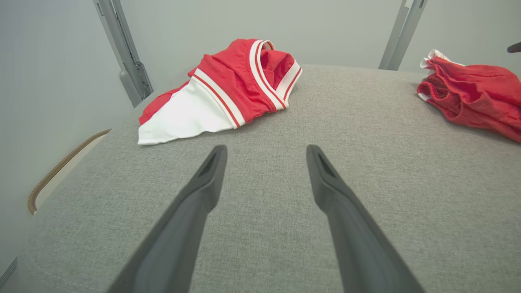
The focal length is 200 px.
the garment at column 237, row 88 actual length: 10 inches
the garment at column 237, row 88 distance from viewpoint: 11 inches
